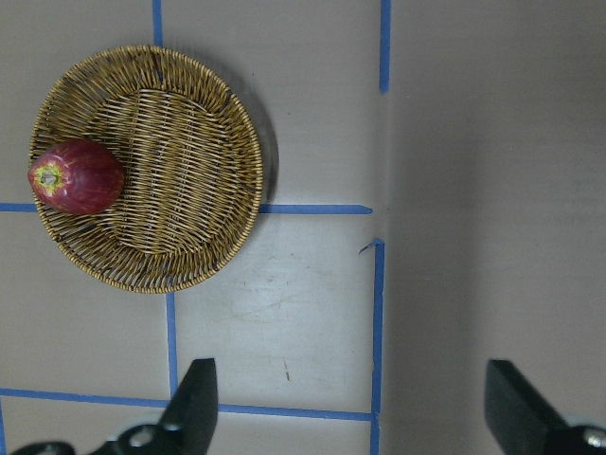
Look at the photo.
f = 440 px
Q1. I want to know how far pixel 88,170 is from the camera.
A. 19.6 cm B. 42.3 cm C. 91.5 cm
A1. B.

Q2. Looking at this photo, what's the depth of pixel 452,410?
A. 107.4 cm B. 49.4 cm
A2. B.

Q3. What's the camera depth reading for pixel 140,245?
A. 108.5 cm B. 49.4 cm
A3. B.

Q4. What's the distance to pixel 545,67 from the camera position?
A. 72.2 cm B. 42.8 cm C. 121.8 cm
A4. B.

